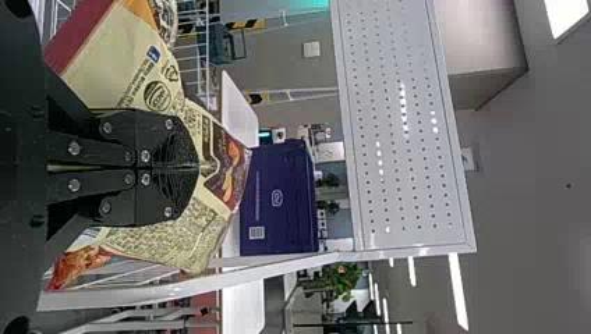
In the comparison between the spot at (485, 292) and the spot at (505, 60), the closer to the camera is the spot at (505, 60).
The vector from the spot at (453, 273) to the spot at (325, 88) has a length of two hundred eighty-eight centimetres.
Along the camera's viewing axis, the spot at (325, 88) is one hundred eighty-four centimetres out.
The scene depth at the spot at (505, 54) is two hundred nineteen centimetres.
Between the spot at (522, 299) and the spot at (453, 273), the object deeper in the scene is the spot at (453, 273).
The estimated depth of the spot at (509, 35) from the camera is two hundred twenty-one centimetres.
